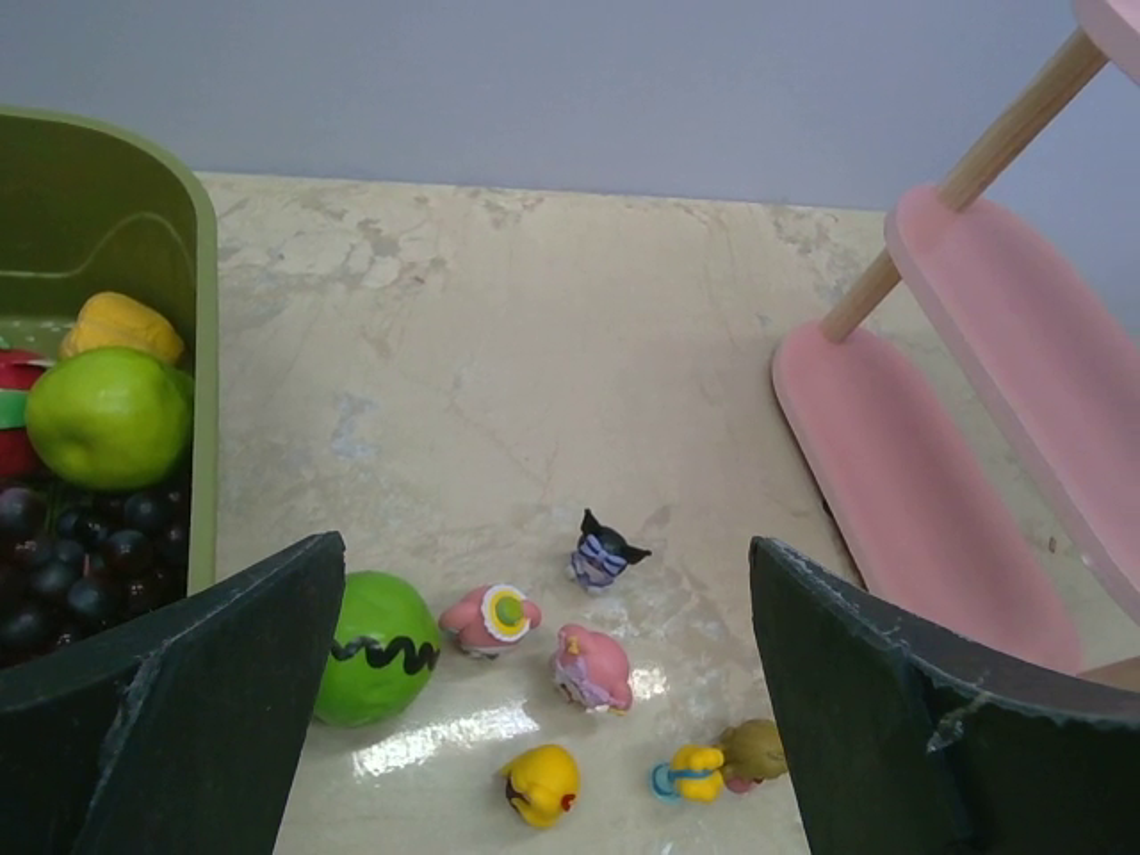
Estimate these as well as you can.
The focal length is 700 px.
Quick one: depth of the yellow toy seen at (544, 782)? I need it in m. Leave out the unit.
0.359
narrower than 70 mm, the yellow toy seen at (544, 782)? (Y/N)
Y
